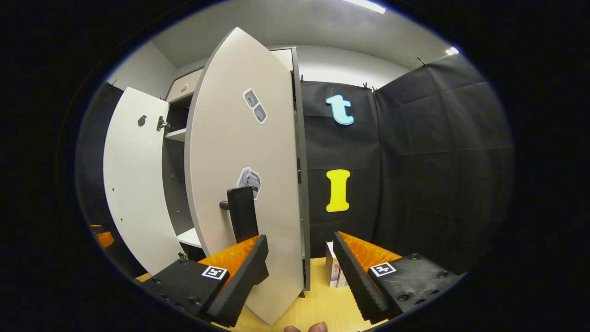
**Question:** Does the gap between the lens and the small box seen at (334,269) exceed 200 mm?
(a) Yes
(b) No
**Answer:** a

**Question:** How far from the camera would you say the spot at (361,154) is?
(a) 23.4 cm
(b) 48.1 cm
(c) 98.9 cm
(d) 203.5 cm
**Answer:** c

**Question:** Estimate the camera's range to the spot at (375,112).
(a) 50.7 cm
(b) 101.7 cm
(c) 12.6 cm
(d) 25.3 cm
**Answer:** b

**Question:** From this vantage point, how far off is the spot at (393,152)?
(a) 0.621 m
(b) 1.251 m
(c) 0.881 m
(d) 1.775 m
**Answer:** c

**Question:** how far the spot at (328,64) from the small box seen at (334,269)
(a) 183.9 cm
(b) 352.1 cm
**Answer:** a

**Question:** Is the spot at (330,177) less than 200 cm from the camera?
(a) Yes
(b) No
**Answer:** a

